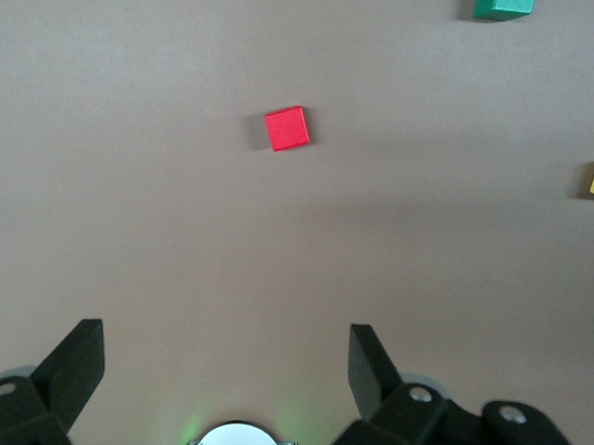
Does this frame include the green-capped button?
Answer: No
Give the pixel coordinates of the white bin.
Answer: I don't see the white bin anywhere in the frame.
